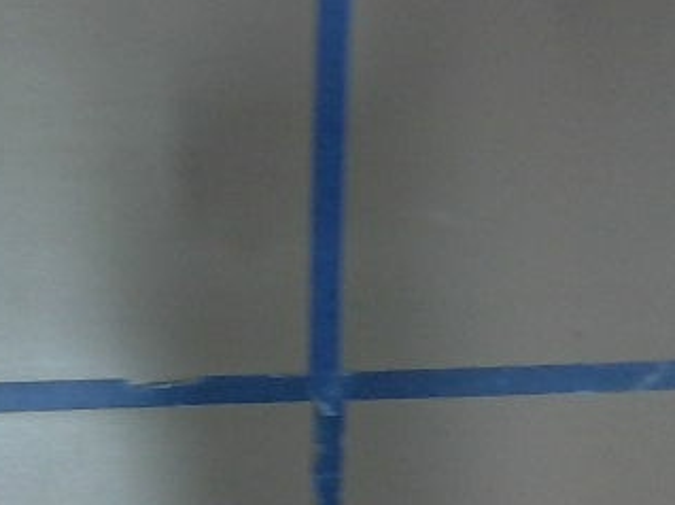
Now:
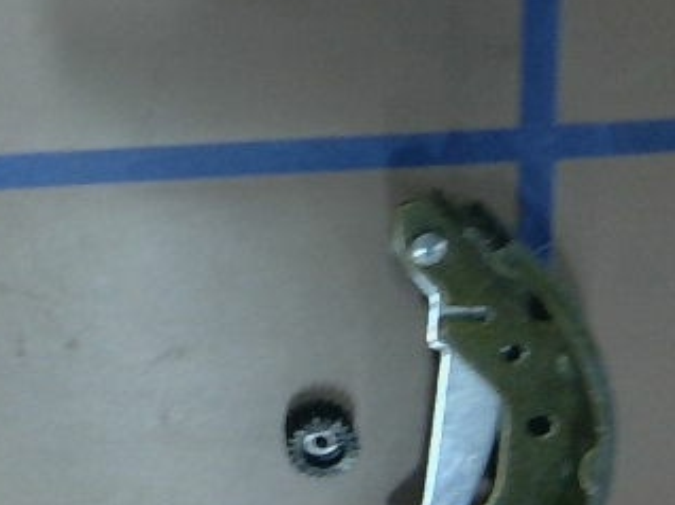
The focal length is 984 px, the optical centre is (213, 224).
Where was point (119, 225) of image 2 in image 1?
out of view
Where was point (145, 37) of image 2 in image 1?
out of view
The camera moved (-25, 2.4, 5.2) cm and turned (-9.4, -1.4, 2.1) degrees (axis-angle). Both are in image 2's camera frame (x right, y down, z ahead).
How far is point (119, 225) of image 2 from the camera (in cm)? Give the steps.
Same point in image 1: out of view, so can't triangulate
Depth by eye ≈ 27.2 cm
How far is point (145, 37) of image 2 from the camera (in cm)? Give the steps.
Same point in image 1: out of view, so can't triangulate
Depth by eye ≈ 25.4 cm
